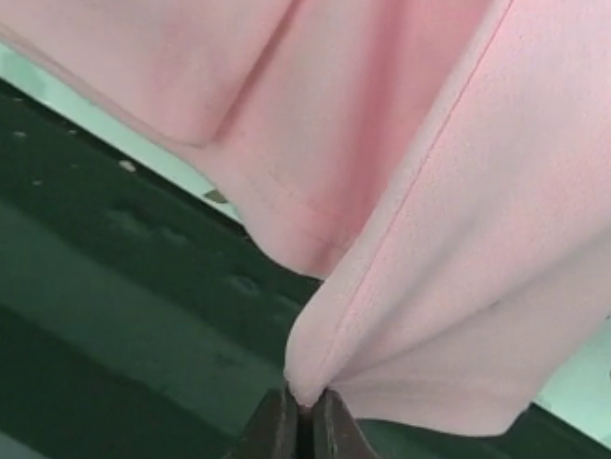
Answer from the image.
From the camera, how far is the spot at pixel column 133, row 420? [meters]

Approx. 0.238 m.

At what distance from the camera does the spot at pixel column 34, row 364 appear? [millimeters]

Approx. 235 mm.

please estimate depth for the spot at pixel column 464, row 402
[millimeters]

Approx. 182 mm.

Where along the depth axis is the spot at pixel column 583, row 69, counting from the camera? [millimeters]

Approx. 151 mm.

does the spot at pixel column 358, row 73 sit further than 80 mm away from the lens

Yep.

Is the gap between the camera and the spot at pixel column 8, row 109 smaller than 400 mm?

Yep.

